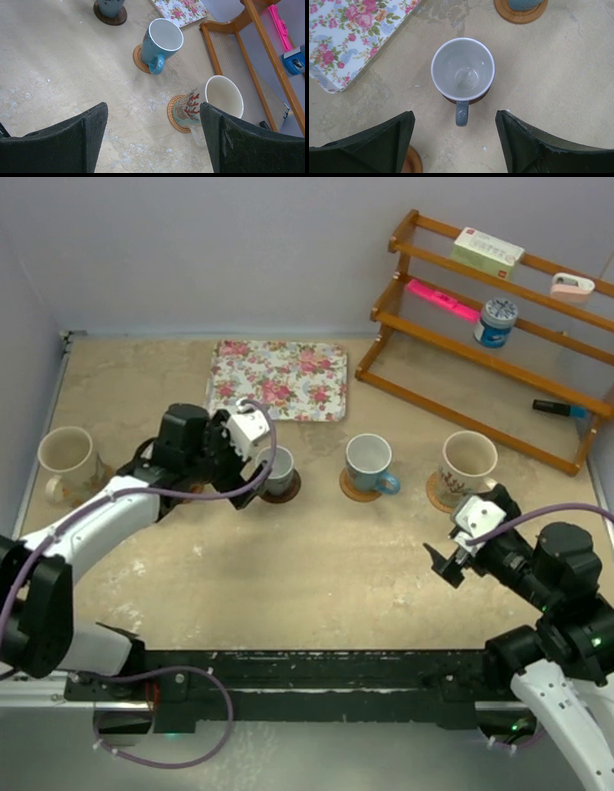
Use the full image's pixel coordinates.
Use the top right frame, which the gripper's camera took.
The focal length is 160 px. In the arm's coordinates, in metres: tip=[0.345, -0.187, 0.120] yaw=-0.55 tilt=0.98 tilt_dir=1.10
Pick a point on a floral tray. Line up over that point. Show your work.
Floral tray: at (341, 36)
Where the gripper would land: (460, 113)
Offset right in the picture ≈ -0.229 m
Offset up in the picture ≈ 0.138 m
Picture right, in the arm's axes = (cos(yaw), sin(yaw)) = (cos(-0.55), sin(-0.55)) = (0.853, -0.523)
Picture up, in the arm's axes = (-sin(yaw), cos(yaw)) = (0.523, 0.853)
Move = offset right × picture right + offset up × picture up = -0.229 × (0.853, -0.523) + 0.138 × (0.523, 0.853) = (-0.123, 0.237) m
Target = tip + move = (0.345, -0.187) + (-0.123, 0.237) = (0.222, 0.050) m
Length of the move = √((-0.123)² + 0.237²) = 0.267 m
Lined up already (within 0.02 m)? 0.267 ≥ 0.02, so no
